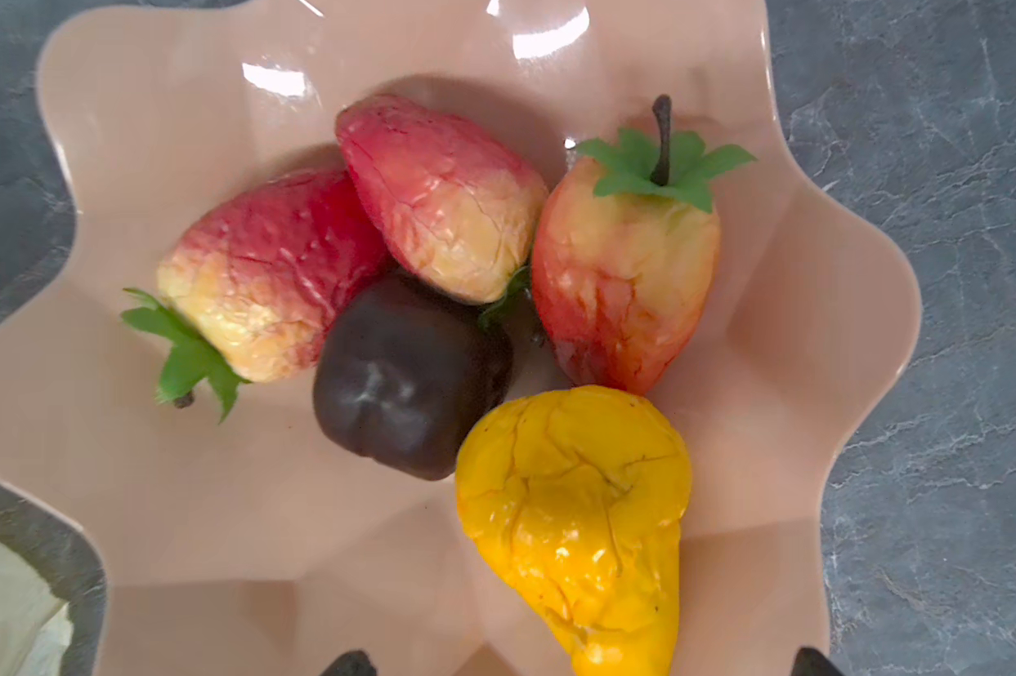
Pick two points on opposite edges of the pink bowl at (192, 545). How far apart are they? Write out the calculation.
True size ≈ 23.6 cm
Opposite edges: (89, 541), (828, 195)
Size in pixels = sqrt((828 - 89)^2 + (541 - 195)^2) = 816 px
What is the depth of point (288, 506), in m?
0.20
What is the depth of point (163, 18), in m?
0.16
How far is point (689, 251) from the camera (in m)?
0.15
